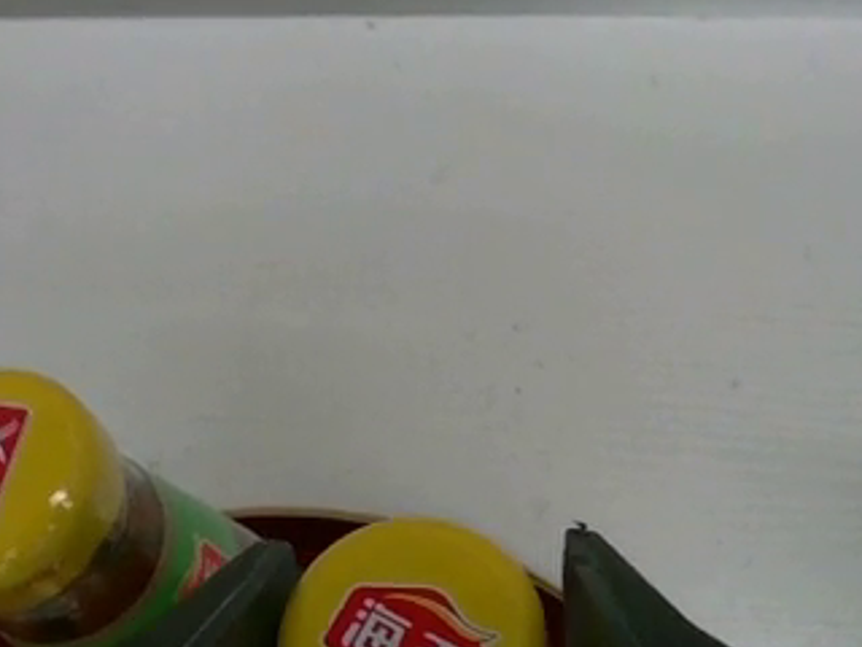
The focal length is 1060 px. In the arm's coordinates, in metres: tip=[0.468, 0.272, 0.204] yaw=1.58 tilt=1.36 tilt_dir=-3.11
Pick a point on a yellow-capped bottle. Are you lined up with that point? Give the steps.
Yellow-capped bottle: pixel (6, 508)
Spot straight below the gripper: (427, 561)
Gap right in the picture: about -0.053 m
Gap up in the picture: about 0.002 m
Picture right, in the arm's axes = (cos(yaw), sin(yaw)) = (cos(1.58), sin(1.58)) = (-0.009, 1.000)
Picture up, in the arm's axes = (-sin(yaw), cos(yaw)) = (-1.000, -0.009)
Move = gap right * picture right + gap up * picture up = -0.053 * (-0.009, 1.000) + 0.002 * (-1.000, -0.009) = (-0.002, -0.053) m
New position = tip + move = (0.468, 0.272) + (-0.002, -0.053) = (0.466, 0.219) m
Distance to move = sqrt((-0.002)^2 + (-0.053)^2) = 0.053 m
Lined up (within 0.02 m)? 0.053 >= 0.02, so no
